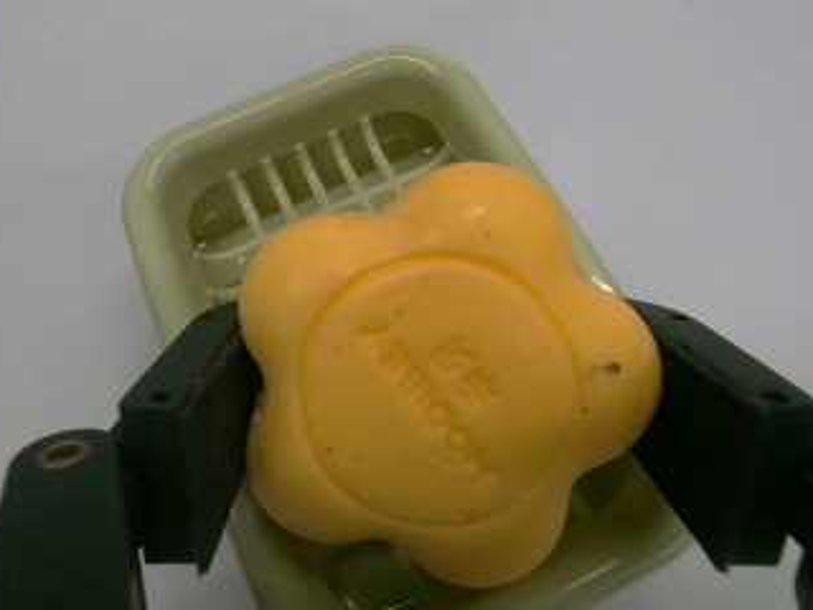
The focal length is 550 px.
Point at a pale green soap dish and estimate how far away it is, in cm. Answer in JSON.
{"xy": [321, 146], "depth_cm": 13.7}
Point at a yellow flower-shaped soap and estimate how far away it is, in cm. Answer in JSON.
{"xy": [458, 364], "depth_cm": 6.9}
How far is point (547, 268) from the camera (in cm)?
7.2
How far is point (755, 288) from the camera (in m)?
0.140
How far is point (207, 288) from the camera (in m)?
0.127
